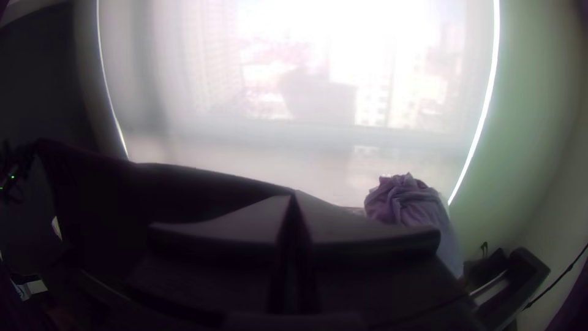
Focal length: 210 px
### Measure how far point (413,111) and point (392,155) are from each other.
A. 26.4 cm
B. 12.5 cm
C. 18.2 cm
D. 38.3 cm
C.

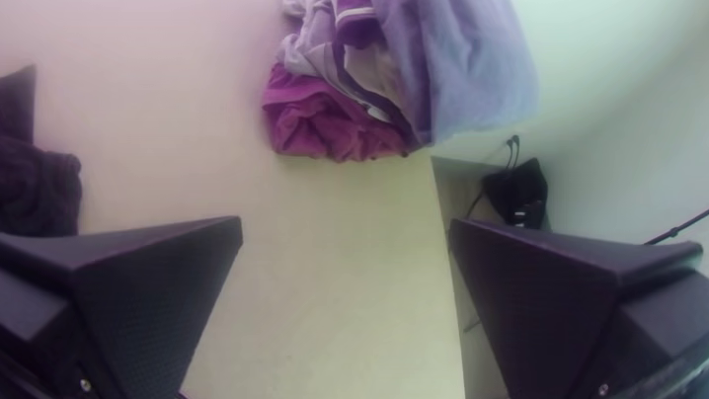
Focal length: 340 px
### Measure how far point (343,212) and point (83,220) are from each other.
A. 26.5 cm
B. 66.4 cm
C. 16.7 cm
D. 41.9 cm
A.

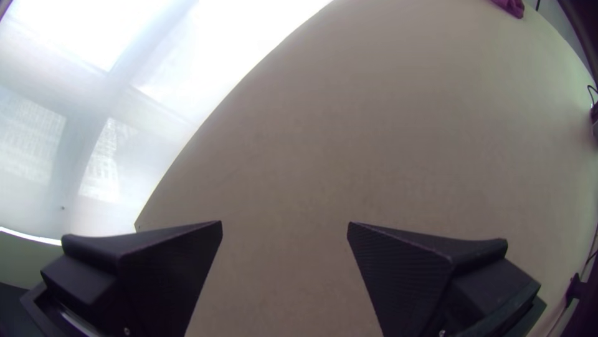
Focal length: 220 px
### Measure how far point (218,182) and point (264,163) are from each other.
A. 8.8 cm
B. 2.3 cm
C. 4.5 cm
A.

